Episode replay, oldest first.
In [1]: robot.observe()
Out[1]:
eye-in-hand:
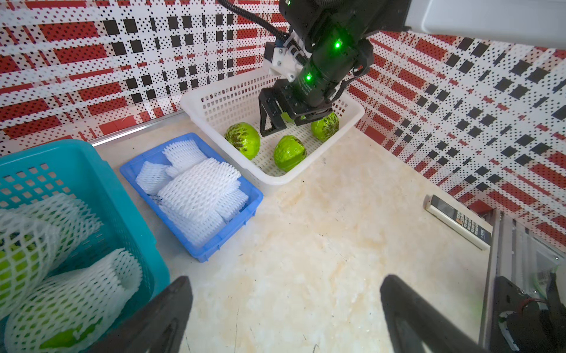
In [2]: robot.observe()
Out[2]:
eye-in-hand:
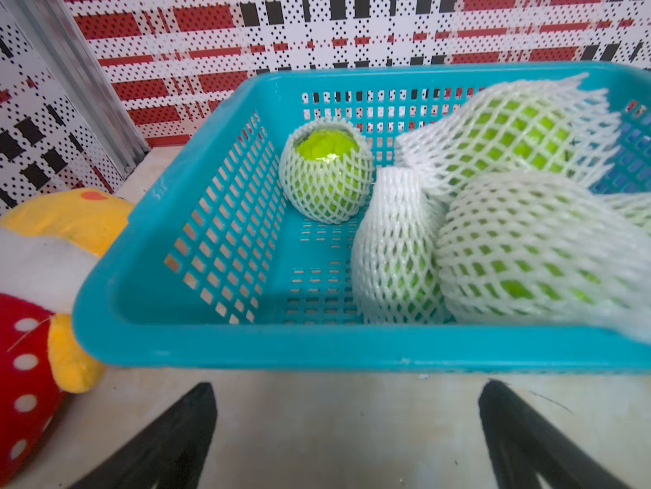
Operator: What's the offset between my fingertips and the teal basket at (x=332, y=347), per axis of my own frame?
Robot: 0.5 centimetres left, 2.4 centimetres up and 0.2 centimetres back
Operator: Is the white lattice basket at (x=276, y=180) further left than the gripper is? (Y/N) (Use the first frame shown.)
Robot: Y
